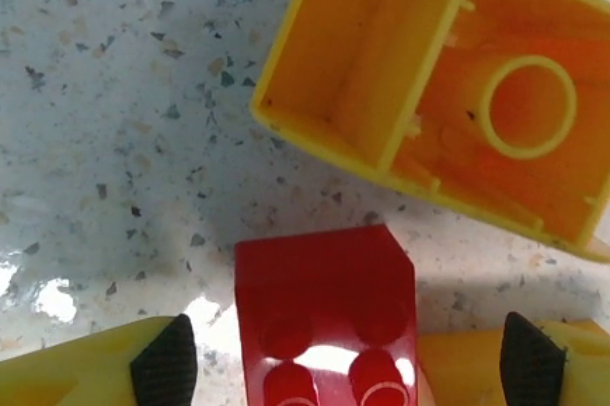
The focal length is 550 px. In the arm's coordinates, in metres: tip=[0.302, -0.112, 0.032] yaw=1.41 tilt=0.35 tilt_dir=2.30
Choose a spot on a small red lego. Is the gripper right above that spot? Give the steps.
Small red lego: at (326, 329)
Spot straight below the gripper: (346, 339)
Error right in the image ≈ -0.003 m
Error up in the image ≈ 0.002 m
Image right, in the arm's axes = (cos(yaw), sin(yaw)) = (cos(1.41), sin(1.41)) = (0.160, 0.987)
Image up, in the arm's axes = (-sin(yaw), cos(yaw)) = (-0.987, 0.160)
Move = error right × image right + error up × image up = -0.003 × (0.160, 0.987) + 0.002 × (-0.987, 0.160) = (-0.002, -0.003) m
Target = tip + move = (0.302, -0.112) + (-0.002, -0.003) = (0.300, -0.115) m
Distance to move = √((-0.002)² + (-0.003)²) = 0.004 m
Lined up (within 0.02 m)? 0.004 < 0.02, so yes
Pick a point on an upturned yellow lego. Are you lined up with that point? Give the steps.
Upturned yellow lego: at (483, 126)
Spot straight below the gripper: (346, 339)
Error right in the image ≈ 0.013 m
Error up in the image ≈ 0.042 m
Image right, in the arm's axes = (cos(yaw), sin(yaw)) = (cos(1.41), sin(1.41)) = (0.160, 0.987)
Image up, in the arm's axes = (-sin(yaw), cos(yaw)) = (-0.987, 0.160)
Move = error right × image right + error up × image up = 0.013 × (0.160, 0.987) + 0.042 × (-0.987, 0.160) = (-0.039, 0.020) m
Target = tip + move = (0.302, -0.112) + (-0.039, 0.020) = (0.263, -0.092) m
Distance to move = √((-0.039)² + 0.020²) = 0.044 m
Lined up (within 0.02 m)? 0.044 ≥ 0.02, so no
